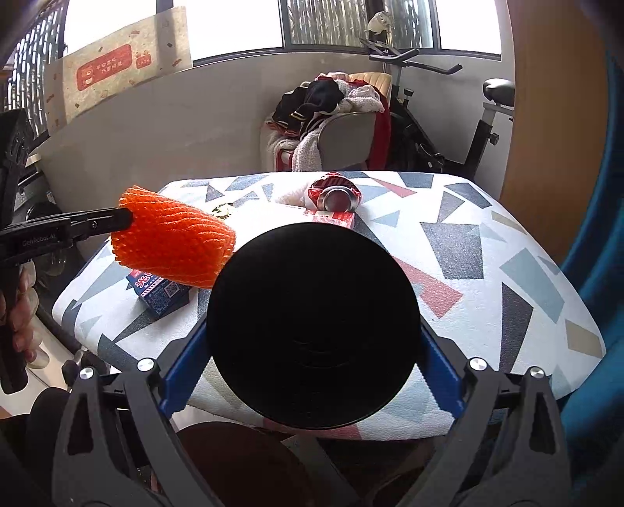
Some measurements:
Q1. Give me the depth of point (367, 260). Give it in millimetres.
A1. It's about 91 mm away.

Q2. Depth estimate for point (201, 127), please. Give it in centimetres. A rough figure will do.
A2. Around 107 cm.

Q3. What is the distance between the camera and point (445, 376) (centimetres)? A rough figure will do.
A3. Estimated at 7 cm.

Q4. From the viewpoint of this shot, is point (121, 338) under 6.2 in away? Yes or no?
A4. No

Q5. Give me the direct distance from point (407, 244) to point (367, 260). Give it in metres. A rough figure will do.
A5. They're about 0.27 m apart.

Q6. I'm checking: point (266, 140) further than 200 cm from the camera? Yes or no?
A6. No

